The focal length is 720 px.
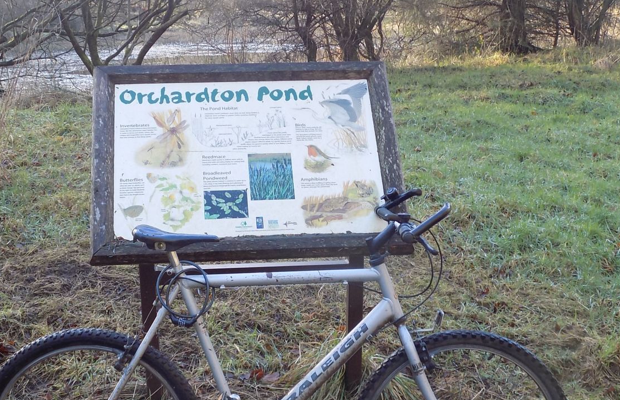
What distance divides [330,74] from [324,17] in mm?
8926

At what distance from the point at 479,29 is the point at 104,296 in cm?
1179

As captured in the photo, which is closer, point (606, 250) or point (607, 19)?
point (606, 250)

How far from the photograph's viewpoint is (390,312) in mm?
2594

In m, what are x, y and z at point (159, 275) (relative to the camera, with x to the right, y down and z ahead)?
(-0.58, 0.29, 2.72)

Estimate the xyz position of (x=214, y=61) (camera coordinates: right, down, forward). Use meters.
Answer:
(-1.47, -2.12, 11.07)

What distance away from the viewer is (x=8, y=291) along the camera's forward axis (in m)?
4.31

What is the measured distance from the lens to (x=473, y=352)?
2.78 m

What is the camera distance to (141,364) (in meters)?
2.55

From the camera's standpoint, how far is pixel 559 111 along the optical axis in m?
9.11

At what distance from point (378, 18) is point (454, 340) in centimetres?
1013

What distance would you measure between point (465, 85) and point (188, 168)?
8.58 m

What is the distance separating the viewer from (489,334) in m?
2.52

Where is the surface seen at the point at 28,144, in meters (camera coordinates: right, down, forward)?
(-2.80, -0.56, 7.09)

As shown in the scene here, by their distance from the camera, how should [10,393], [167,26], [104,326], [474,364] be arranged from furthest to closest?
[167,26] > [104,326] > [474,364] > [10,393]

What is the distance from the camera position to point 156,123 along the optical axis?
3.05 metres

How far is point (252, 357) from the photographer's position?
3.81 meters

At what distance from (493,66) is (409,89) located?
2724 mm

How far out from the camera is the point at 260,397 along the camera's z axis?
350 cm

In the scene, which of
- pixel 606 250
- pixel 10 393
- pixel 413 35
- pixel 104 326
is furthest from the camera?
pixel 413 35

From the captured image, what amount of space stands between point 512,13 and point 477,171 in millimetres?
8472

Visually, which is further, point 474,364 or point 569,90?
point 569,90

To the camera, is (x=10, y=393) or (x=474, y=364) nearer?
(x=10, y=393)
